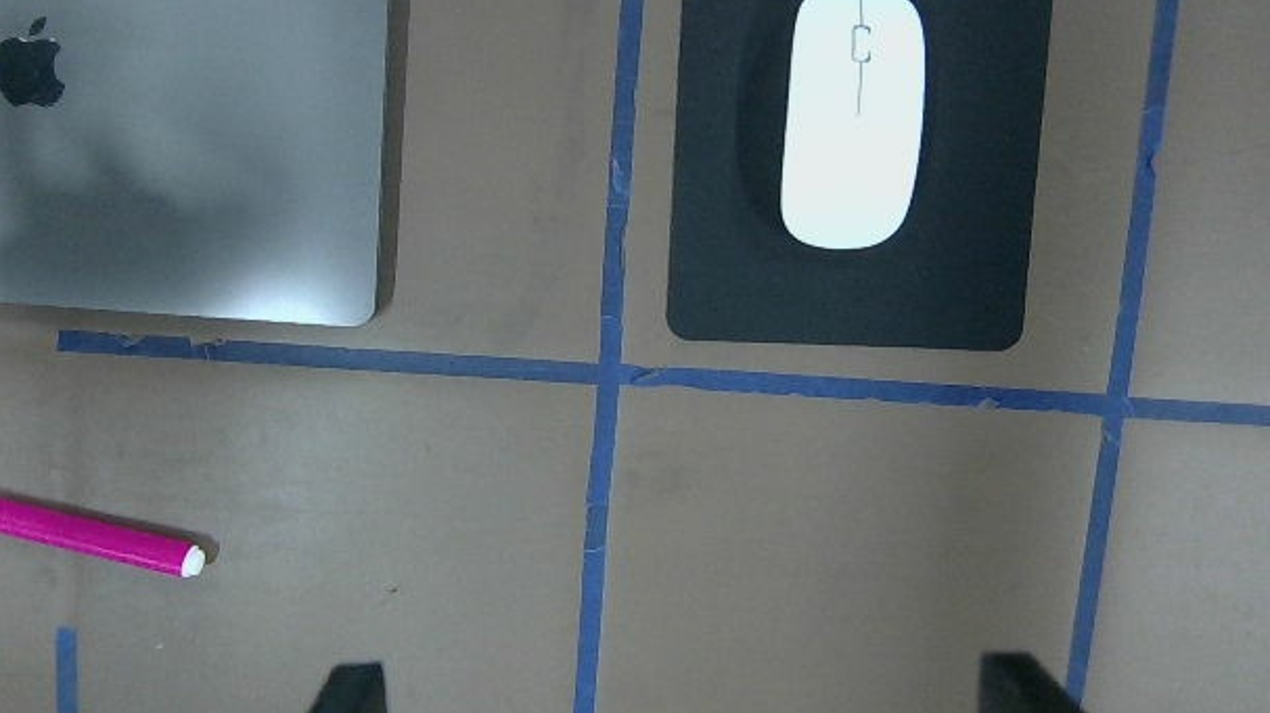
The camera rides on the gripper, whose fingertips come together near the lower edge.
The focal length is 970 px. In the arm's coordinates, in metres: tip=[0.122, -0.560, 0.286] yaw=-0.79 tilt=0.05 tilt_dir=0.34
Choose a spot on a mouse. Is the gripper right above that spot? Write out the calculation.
Mouse: at (858, 42)
Where the gripper would land: (619, 414)
Error right in the picture ≈ 0.102 m
Error up in the picture ≈ 0.160 m
Picture right, in the arm's axes = (cos(yaw), sin(yaw)) = (cos(-0.79), sin(-0.79)) = (0.704, -0.710)
Picture up, in the arm's axes = (-sin(yaw), cos(yaw)) = (0.710, 0.704)
Move = error right × picture right + error up × picture up = 0.102 × (0.704, -0.710) + 0.160 × (0.710, 0.704) = (0.185, 0.040) m
Goal = tip + move = (0.122, -0.560) + (0.185, 0.040) = (0.307, -0.520) m
Length of the move = √(0.185² + 0.040²) = 0.189 m
Lined up (within 0.02 m)? 0.189 ≥ 0.02, so no
